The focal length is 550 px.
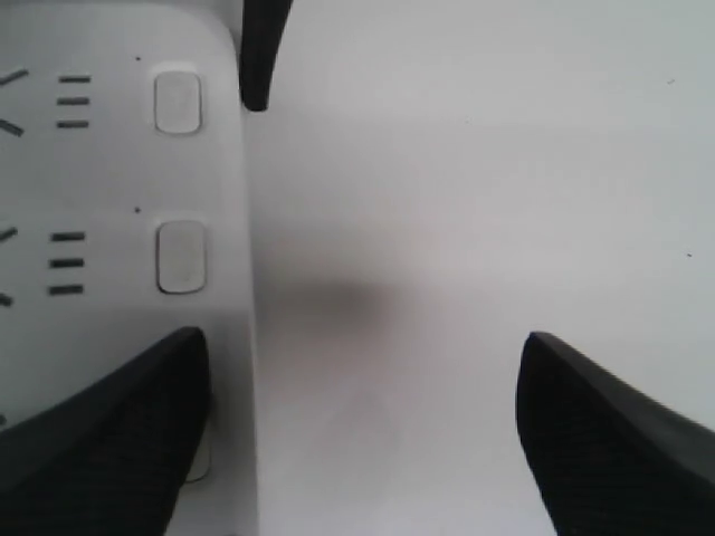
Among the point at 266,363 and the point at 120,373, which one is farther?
the point at 266,363

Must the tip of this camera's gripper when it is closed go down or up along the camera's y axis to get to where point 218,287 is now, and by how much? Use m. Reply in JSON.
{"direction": "up", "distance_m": 0.024}

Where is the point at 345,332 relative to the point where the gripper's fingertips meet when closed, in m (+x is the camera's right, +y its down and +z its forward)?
(-0.005, -0.008, 0.041)

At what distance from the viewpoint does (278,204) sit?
166 mm

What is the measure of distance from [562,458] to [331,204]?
0.319ft

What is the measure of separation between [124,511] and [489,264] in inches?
4.87

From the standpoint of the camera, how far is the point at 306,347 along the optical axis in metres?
0.158

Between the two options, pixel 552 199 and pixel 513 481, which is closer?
pixel 513 481

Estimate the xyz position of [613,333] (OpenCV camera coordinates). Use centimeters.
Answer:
(8.1, 2.8, 17.6)

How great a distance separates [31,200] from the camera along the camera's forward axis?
0.416 feet

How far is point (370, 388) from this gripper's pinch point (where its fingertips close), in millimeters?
39

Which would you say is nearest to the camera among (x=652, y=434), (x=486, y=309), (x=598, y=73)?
(x=652, y=434)

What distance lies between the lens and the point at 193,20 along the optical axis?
147 millimetres

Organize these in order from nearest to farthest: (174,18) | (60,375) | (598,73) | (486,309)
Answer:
(60,375)
(174,18)
(486,309)
(598,73)

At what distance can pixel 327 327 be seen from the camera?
16.1cm

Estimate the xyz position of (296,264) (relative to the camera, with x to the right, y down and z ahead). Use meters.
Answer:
(-0.018, 0.005, 0.163)

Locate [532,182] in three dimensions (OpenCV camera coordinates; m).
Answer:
(0.058, -0.021, 0.183)

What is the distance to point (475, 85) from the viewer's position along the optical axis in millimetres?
188

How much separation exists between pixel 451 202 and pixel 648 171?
0.239 ft

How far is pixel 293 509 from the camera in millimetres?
148

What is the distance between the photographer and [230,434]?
123 millimetres

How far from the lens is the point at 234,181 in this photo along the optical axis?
13.9 centimetres

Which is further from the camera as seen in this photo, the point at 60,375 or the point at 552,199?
the point at 552,199

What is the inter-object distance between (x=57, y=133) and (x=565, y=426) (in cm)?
12.7

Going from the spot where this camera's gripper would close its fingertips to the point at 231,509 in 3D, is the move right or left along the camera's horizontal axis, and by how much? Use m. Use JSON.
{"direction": "left", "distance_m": 0.028}

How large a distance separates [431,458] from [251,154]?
104 millimetres
